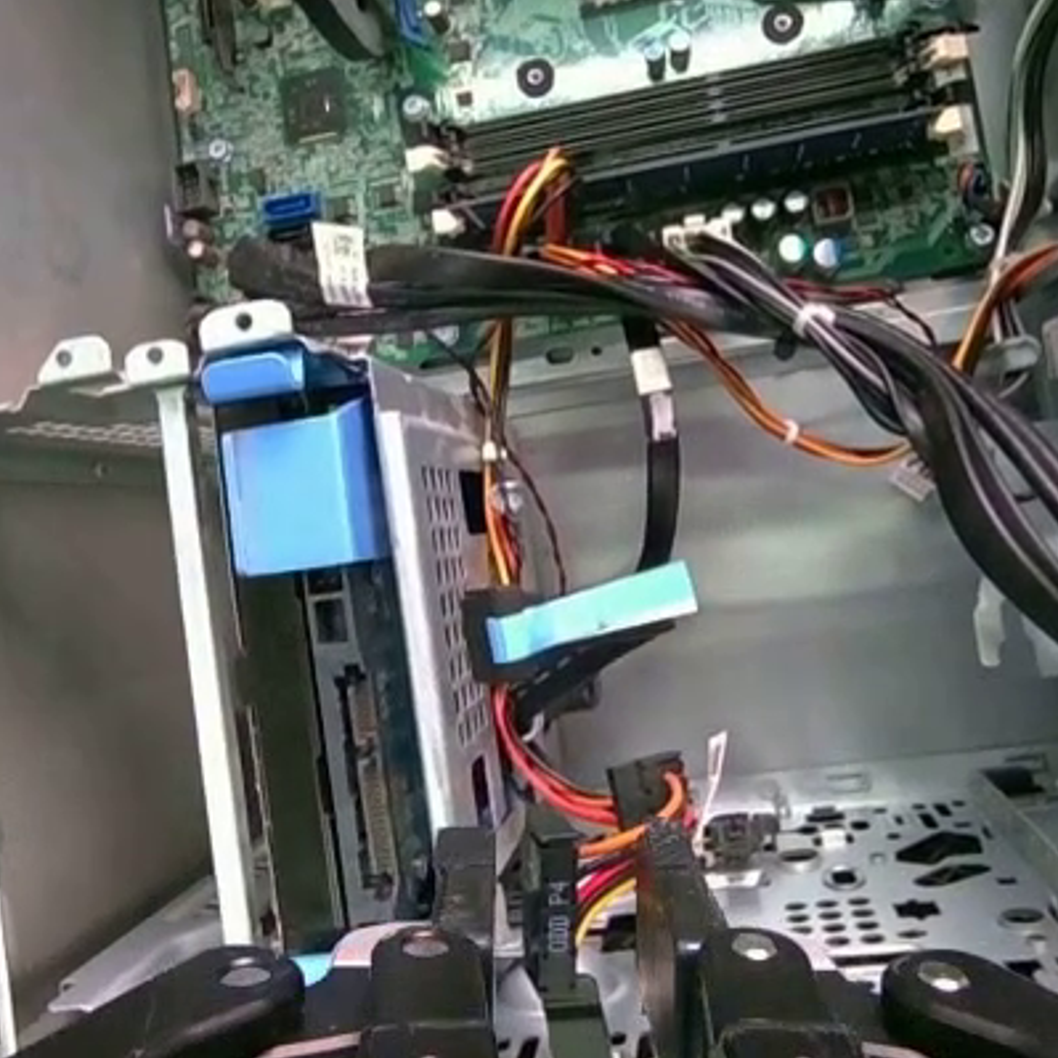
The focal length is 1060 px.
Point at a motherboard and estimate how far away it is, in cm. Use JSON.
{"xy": [414, 1], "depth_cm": 32.4}
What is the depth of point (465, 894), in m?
0.135
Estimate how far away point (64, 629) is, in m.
0.251
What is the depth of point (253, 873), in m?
0.189
